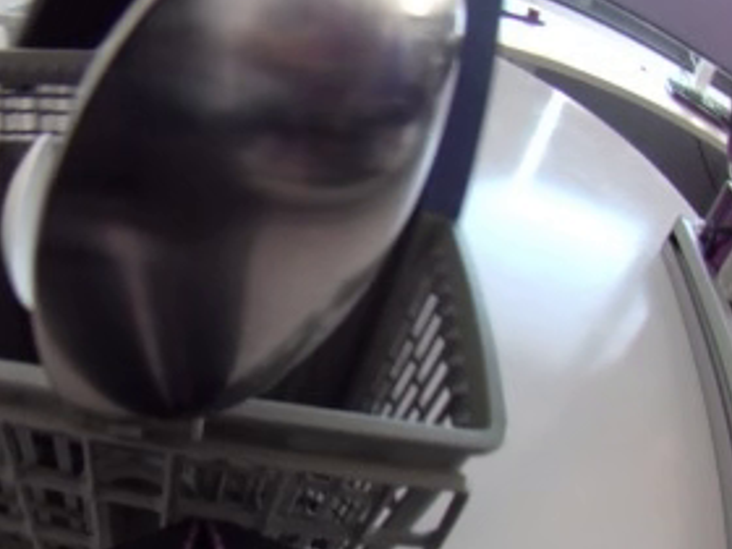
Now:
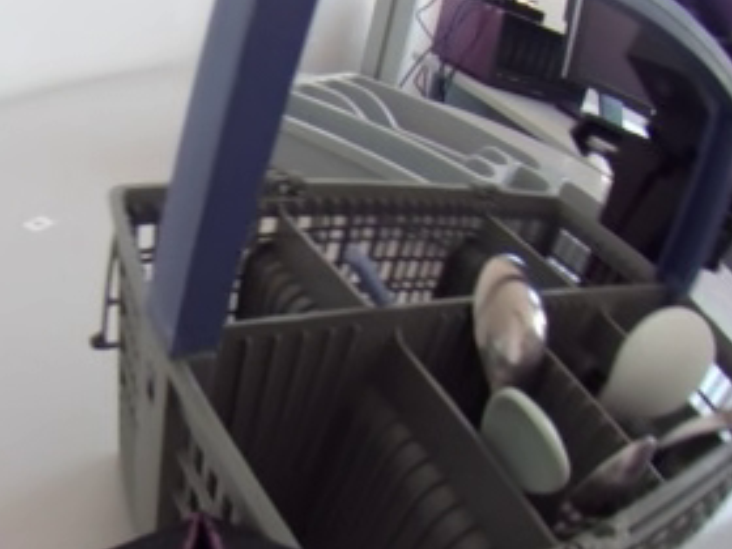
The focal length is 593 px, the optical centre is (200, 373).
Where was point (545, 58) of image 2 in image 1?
out of view
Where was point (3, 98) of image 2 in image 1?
out of view
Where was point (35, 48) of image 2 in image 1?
out of view
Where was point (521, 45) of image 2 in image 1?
out of view
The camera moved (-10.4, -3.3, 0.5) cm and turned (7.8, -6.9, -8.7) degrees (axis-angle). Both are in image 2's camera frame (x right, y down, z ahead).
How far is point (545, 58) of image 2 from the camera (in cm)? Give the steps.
In image 1: out of view, so can't triangulate
Estimated depth ≈ 112.3 cm
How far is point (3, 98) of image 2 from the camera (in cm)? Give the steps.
In image 1: out of view, so can't triangulate
Estimated depth ≈ 61.6 cm
